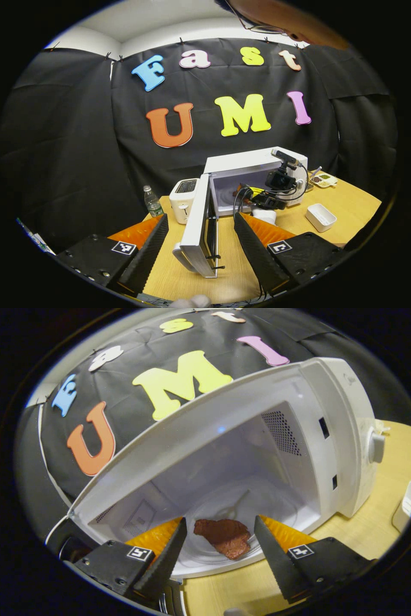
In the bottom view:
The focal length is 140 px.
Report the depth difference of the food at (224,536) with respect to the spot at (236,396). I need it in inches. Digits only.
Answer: 4.1
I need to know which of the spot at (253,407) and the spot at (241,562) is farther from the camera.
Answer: spot at (241,562)
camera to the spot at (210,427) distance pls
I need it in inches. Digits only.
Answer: 3.7
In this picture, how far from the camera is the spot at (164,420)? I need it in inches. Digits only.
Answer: 3.5
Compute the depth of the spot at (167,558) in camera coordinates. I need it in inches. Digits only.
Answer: 2.8
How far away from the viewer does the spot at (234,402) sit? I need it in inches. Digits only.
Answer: 3.5
